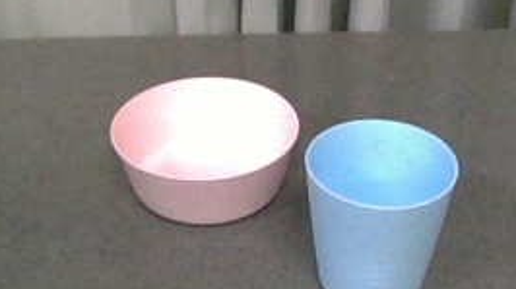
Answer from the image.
For the pink bowl at x=202, y=144, the width is 11.3 cm.
